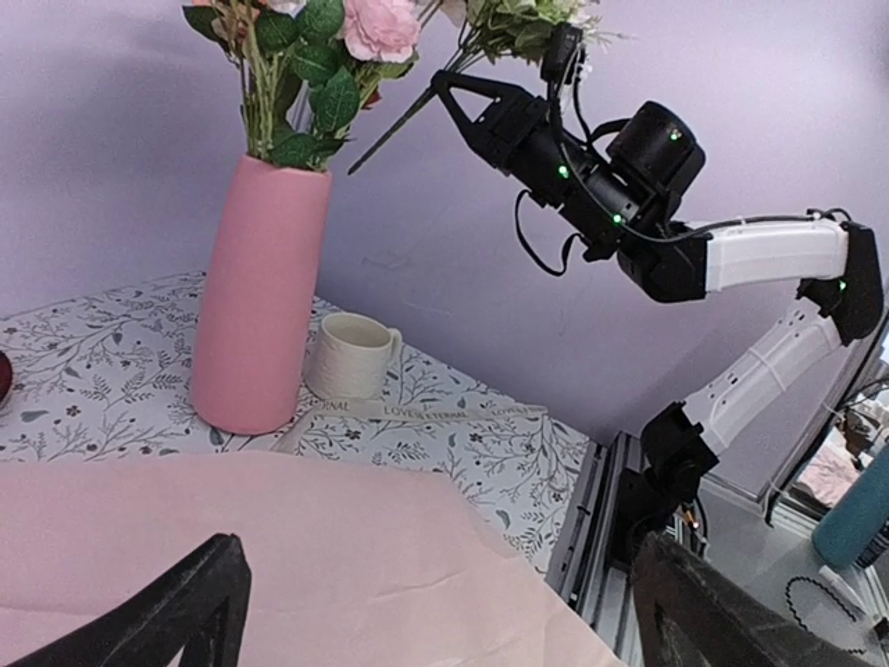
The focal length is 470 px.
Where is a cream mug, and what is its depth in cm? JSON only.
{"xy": [356, 348], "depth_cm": 53.1}
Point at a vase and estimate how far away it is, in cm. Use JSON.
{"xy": [254, 318], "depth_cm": 40.1}
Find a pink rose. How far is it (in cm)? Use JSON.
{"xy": [381, 28], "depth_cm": 29.5}
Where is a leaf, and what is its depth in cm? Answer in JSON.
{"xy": [338, 103], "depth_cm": 32.1}
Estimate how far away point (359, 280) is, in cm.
86.5
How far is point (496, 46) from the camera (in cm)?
36.7
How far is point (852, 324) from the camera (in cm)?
35.3
